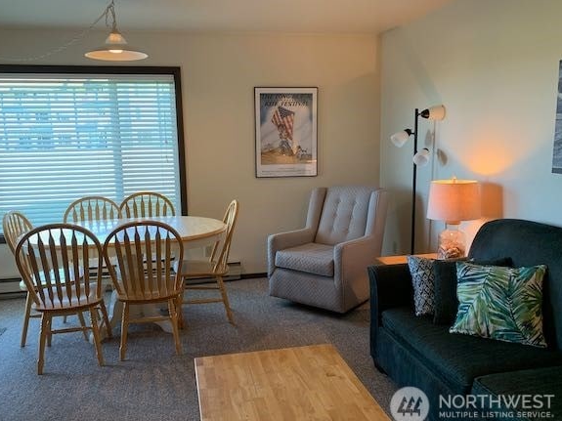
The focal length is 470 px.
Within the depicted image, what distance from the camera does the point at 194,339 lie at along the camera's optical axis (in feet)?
10.7

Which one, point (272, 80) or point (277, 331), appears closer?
point (277, 331)

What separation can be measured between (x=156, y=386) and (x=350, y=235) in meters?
2.10

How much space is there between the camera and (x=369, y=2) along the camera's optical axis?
3.48 m

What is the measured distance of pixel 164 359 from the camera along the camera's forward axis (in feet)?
9.69

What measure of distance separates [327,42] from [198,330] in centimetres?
295

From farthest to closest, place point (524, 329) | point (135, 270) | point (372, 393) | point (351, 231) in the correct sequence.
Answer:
point (351, 231), point (135, 270), point (372, 393), point (524, 329)

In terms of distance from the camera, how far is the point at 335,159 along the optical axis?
4762mm

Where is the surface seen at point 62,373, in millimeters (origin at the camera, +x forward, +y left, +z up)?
(2795, 1328, -990)

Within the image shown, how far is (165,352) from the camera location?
10.0 feet

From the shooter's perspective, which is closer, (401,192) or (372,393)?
(372,393)

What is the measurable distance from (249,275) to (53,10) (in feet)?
9.35

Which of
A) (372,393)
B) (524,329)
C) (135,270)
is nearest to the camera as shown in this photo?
(524,329)

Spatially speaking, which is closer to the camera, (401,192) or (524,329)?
(524,329)

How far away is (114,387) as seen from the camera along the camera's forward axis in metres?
2.63

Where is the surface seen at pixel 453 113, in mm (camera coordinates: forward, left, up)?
(3552, -1287, 724)

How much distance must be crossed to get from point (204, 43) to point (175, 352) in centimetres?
280

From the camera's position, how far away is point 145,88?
4.35 m

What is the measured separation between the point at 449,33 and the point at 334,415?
9.73 ft

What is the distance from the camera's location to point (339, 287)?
350 centimetres

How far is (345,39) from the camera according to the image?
458 centimetres

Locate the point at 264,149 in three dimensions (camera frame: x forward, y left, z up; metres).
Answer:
(4.57, 0.16, 0.59)

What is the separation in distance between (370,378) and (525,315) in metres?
0.94
